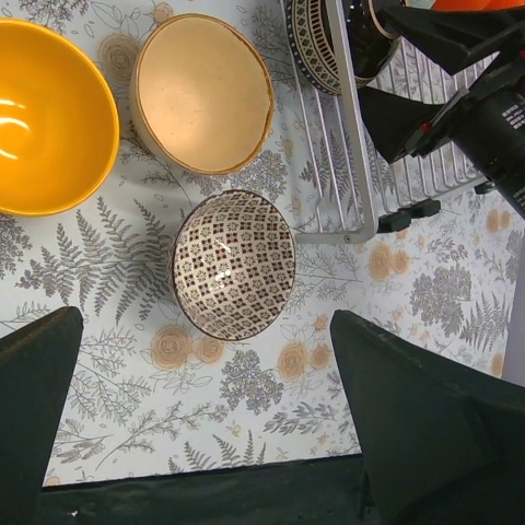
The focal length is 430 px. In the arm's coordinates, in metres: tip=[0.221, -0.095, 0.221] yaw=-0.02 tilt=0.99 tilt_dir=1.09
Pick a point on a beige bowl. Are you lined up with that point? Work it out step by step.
Beige bowl: pixel (201, 90)
Spot straight below the gripper: (53, 281)
Offset right in the picture ~ 0.107 m
Offset up in the picture ~ 0.152 m
Picture right, in the arm's axes = (cos(yaw), sin(yaw)) = (cos(-0.02), sin(-0.02)) = (1.000, -0.020)
Picture up, in the arm's axes = (-sin(yaw), cos(yaw)) = (0.020, 1.000)
Move = offset right * picture right + offset up * picture up = 0.107 * (1.000, -0.020) + 0.152 * (0.020, 1.000) = (0.110, 0.150) m
Target = tip + move = (0.221, -0.095) + (0.110, 0.150) = (0.331, 0.055) m
Distance to move = sqrt(0.110**2 + 0.150**2) = 0.186 m
Lined up (within 0.02 m)? 0.186 >= 0.02, so no
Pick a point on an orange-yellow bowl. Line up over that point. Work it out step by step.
Orange-yellow bowl: pixel (16, 112)
Spot straight below the gripper: (53, 281)
Offset right in the picture ~ -0.029 m
Offset up in the picture ~ 0.112 m
Picture right, in the arm's axes = (cos(yaw), sin(yaw)) = (cos(-0.02), sin(-0.02)) = (1.000, -0.020)
Picture up, in the arm's axes = (-sin(yaw), cos(yaw)) = (0.020, 1.000)
Move = offset right * picture right + offset up * picture up = -0.029 * (1.000, -0.020) + 0.112 * (0.020, 1.000) = (-0.027, 0.113) m
Target = tip + move = (0.221, -0.095) + (-0.027, 0.113) = (0.194, 0.018) m
Distance to move = sqrt((-0.027)**2 + 0.113**2) = 0.116 m
Lined up to begin with (within 0.02 m)? 0.116 >= 0.02, so no
